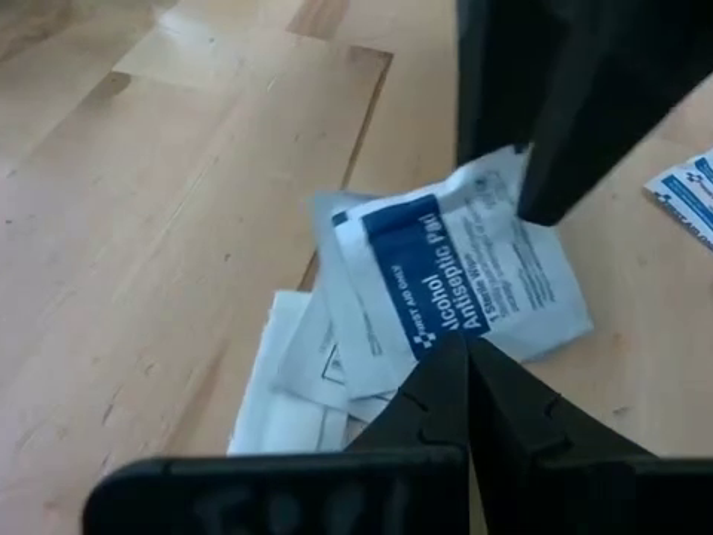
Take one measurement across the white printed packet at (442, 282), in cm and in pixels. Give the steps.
Real size ≈ 5.8 cm
Edges: (354, 317), (557, 238)
Size in the image = √((557 − 354)² + (317 − 238)²) = 218 px
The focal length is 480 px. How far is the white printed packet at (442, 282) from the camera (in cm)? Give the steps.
Distance = focal length × real size ÷ size in the image = 480 × 5.8 ÷ 218 = 12.8 cm
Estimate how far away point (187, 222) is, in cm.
12.6
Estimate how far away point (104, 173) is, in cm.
13.2
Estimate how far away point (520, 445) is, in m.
0.07
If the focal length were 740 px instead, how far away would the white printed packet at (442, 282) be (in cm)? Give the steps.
Distance = focal length × real size ÷ size in the image = 740 × 5.8 ÷ 218 = 19.7 cm
